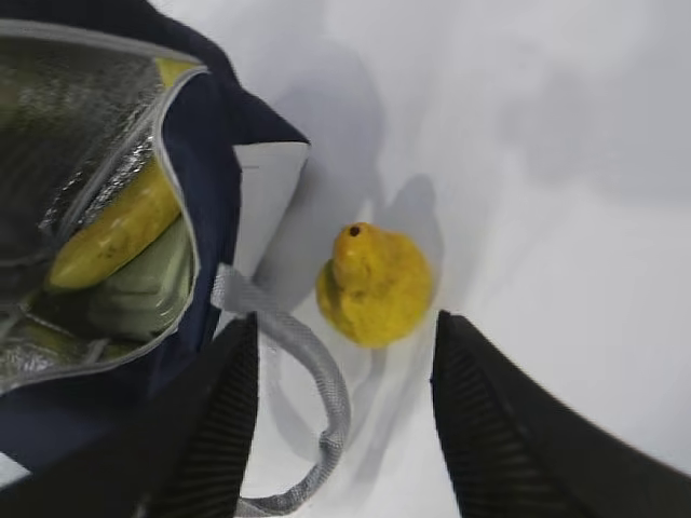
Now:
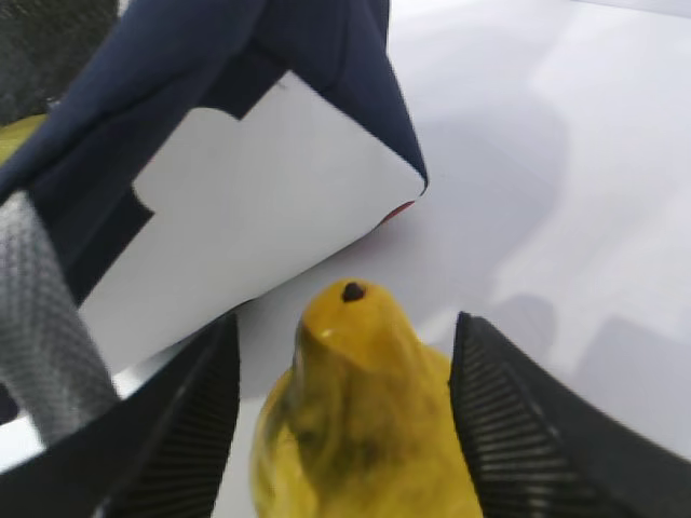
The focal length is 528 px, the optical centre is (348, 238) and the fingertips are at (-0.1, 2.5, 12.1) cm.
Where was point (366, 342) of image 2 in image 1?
[370, 248]
